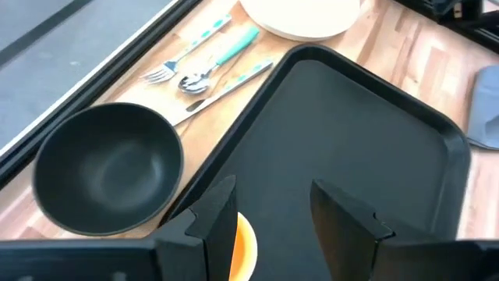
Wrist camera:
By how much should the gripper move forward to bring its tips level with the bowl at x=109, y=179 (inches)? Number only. 8.2
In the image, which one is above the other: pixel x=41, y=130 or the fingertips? pixel x=41, y=130
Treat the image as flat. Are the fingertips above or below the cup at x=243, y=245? above
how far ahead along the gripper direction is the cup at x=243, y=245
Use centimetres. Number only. 12.3
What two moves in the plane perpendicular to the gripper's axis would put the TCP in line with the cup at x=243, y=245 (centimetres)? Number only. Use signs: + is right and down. (-1.9, 14.2)
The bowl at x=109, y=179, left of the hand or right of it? left
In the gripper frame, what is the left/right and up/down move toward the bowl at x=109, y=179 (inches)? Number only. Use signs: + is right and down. (-8.1, 4.2)
